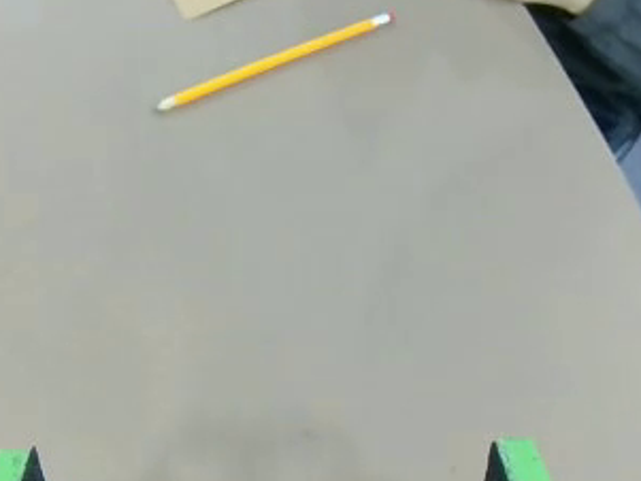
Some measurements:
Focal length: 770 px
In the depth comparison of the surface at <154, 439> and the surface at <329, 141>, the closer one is the surface at <154, 439>.
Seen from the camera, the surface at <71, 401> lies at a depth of 42.6 centimeters.
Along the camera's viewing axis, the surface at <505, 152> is 51.4 centimeters out.
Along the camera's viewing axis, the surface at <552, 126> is 52.7 centimeters out.
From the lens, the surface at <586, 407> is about 46.3 centimeters away.
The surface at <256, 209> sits 47.9 centimeters from the camera.
